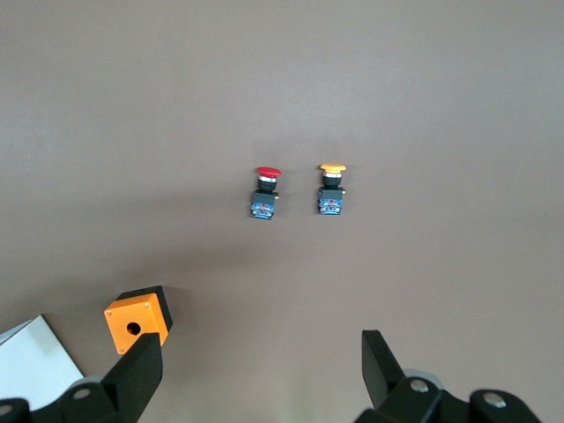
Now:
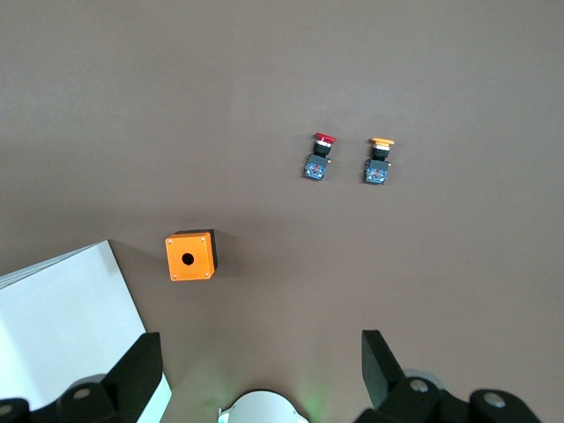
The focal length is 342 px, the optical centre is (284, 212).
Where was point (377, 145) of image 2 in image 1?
[327, 173]
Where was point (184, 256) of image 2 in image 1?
[129, 325]
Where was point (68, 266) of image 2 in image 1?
out of view
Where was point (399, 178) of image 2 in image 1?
[357, 203]
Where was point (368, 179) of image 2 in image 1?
[323, 211]
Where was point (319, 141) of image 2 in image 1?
[262, 177]
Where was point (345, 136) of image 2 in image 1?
[291, 165]
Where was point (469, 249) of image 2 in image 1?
[440, 267]
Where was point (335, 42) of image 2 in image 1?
[265, 62]
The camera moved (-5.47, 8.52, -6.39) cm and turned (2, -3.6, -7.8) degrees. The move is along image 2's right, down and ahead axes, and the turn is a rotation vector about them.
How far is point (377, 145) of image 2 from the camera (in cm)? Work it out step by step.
Same point in image 1: (327, 173)
Lens distortion: small
With the camera's turn undone = (327, 173) rotated by (-2, 3.6, 7.8) degrees = (353, 192)
Disparity in y = 192 - 145 = 47 px
Pixels from centre = 192 - 212 = -20 px
Depth = (focal length · move down - pixels from centre · move ahead) / disparity = (342 · 8.52 - (-20) · (-6.39)) / 47 = (2913.84 - 127.8) / 47 = 2786.04 / 47 = 59.3 cm
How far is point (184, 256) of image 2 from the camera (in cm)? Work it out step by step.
Same point in image 1: (129, 325)
Lens distortion: small
With the camera's turn undone = (129, 325) rotated by (-2, 3.6, 7.8) degrees = (138, 315)
Disparity in y = 315 - 256 = 59 px
Pixels from centre = 315 - 212 = 103 px
Depth = (focal length · move down - pixels from centre · move ahead) / disparity = (342 · 8.52 - 103 · (-6.39)) / 59 = (2913.84 - (-658.17)) / 59 = 3572.01 / 59 = 60.5 cm
